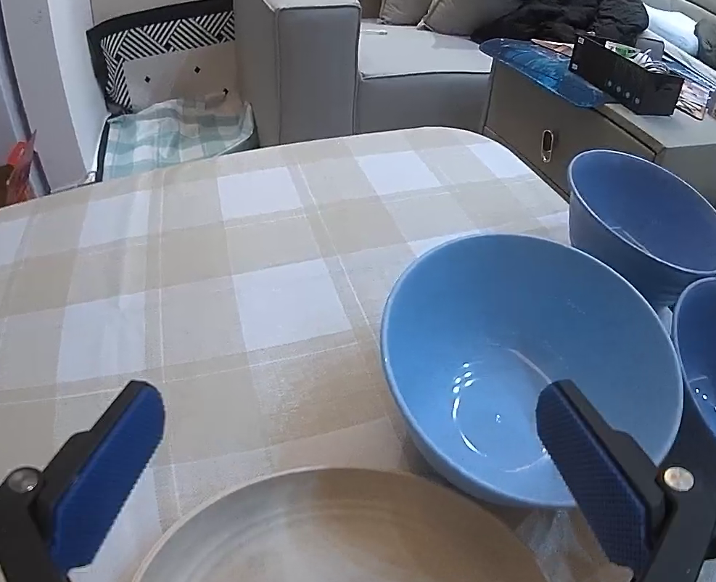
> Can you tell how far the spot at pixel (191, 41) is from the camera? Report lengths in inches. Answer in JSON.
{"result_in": 52.3}
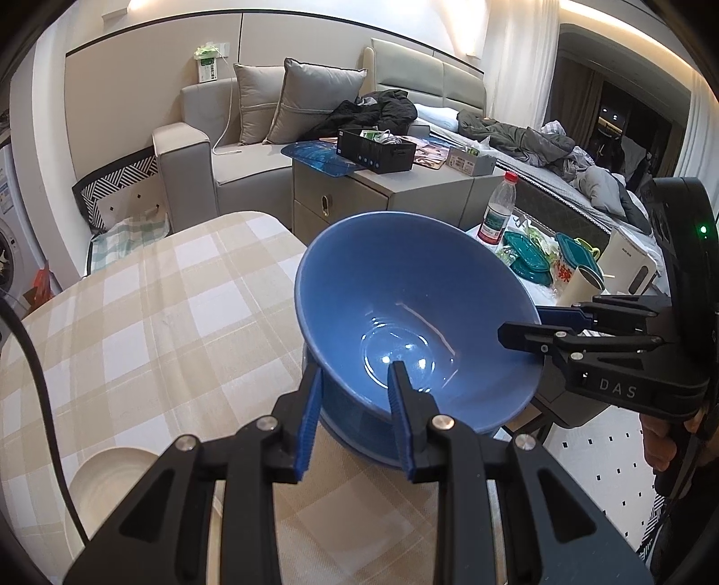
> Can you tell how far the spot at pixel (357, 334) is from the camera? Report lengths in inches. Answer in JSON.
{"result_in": 8.1}
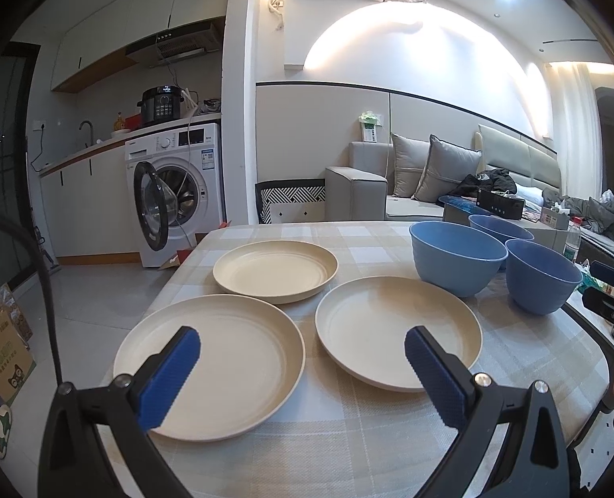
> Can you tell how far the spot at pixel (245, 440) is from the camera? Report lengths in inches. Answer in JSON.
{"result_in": 5.6}
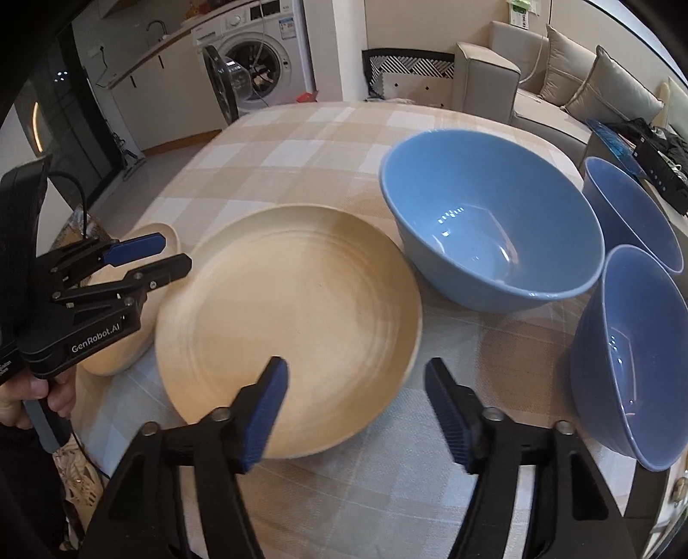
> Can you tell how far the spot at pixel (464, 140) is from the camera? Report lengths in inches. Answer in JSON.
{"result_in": 7.3}
